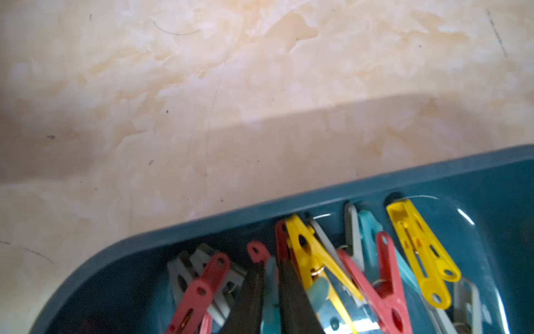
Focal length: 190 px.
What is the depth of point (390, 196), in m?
0.130
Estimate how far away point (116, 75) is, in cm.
14.6
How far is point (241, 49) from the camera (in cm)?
15.0
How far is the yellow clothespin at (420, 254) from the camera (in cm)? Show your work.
Physical size ~ 2.4 cm
Endpoints: (408, 260), (442, 246)
Size in pixels = sqrt((442 - 408)**2 + (260 - 246)**2) = 37 px
Depth = focal length * physical size / size in pixels = 190 * 2.4 / 37 = 12.3 cm
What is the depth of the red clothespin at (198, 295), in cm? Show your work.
Physical size ~ 1.3 cm
Endpoints: (186, 289), (211, 302)
Size in pixels = sqrt((211 - 186)**2 + (302 - 289)**2) = 28 px
Depth = focal length * physical size / size in pixels = 190 * 1.3 / 28 = 8.8 cm
